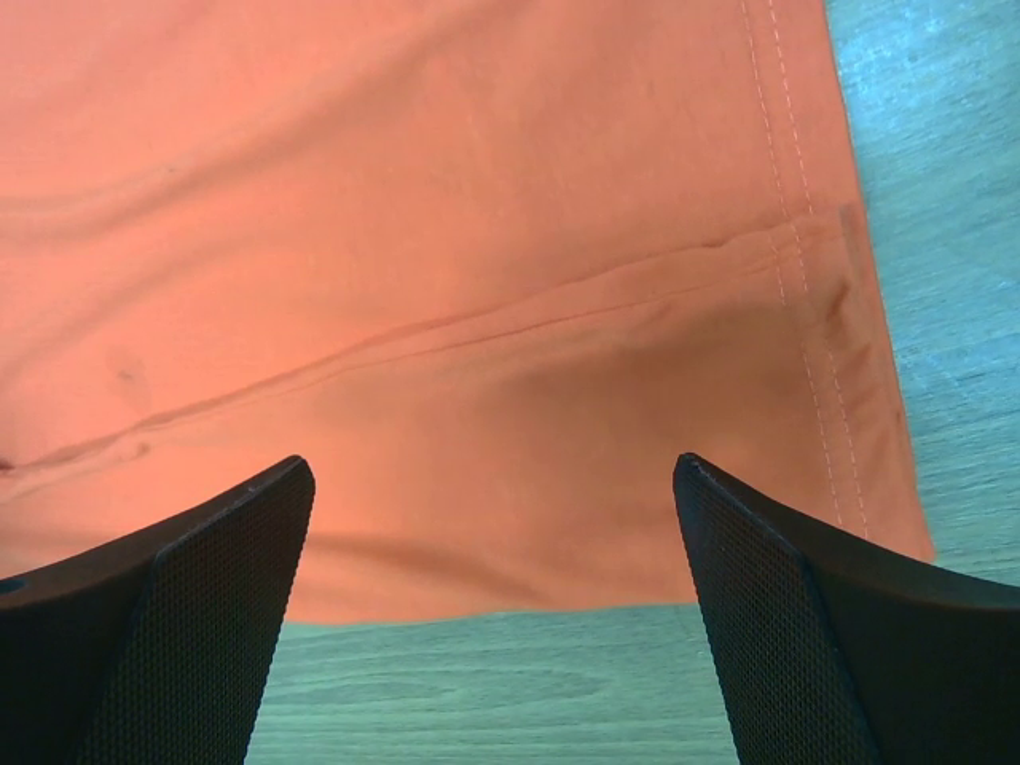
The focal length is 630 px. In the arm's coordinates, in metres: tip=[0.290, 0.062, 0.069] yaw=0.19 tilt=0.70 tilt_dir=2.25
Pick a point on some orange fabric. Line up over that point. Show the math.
Orange fabric: at (494, 255)
Where the gripper would land: (558, 404)
Offset right in the picture ~ -0.021 m
Offset up in the picture ~ 0.046 m
Picture right, in the arm's axes = (cos(yaw), sin(yaw)) = (cos(0.19), sin(0.19)) = (0.982, 0.189)
Picture up, in the arm's axes = (-sin(yaw), cos(yaw)) = (-0.189, 0.982)
Move = offset right * picture right + offset up * picture up = -0.021 * (0.982, 0.189) + 0.046 * (-0.189, 0.982) = (-0.029, 0.041) m
New position = tip + move = (0.290, 0.062) + (-0.029, 0.041) = (0.261, 0.103) m
Length of the move = sqrt((-0.029)**2 + 0.041**2) = 0.050 m
Lined up before the move (within 0.02 m)? 0.050 >= 0.02, so no
